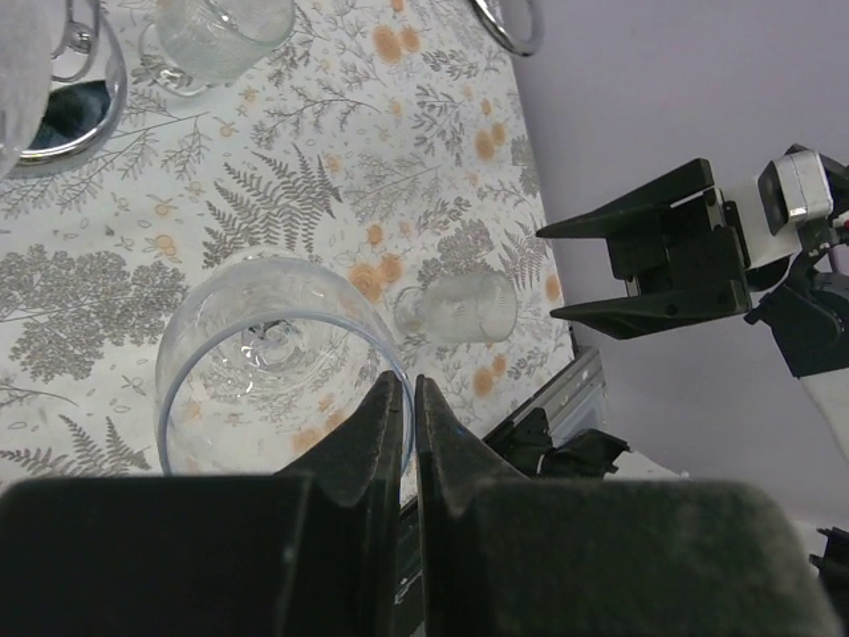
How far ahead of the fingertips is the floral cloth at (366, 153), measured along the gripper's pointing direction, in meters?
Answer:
Approx. 0.390m.
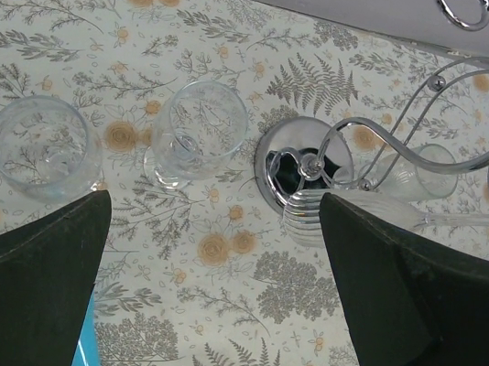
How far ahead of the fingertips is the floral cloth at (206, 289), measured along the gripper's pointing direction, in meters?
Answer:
Approx. 0.075m.
